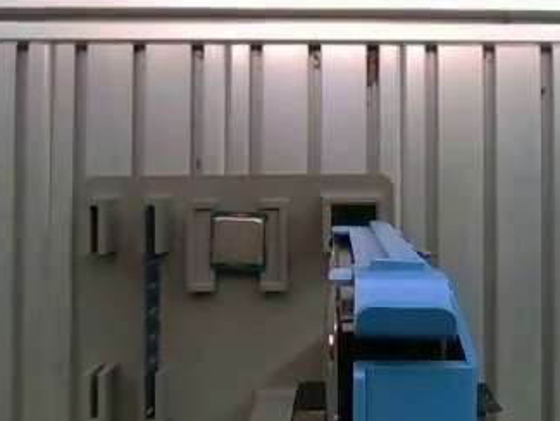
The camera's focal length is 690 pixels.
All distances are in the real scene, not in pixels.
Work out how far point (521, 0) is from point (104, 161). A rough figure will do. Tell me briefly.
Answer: Looks like 31 cm.
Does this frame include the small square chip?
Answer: Yes
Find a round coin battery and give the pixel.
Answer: This image doesn't seem to have a round coin battery in it.
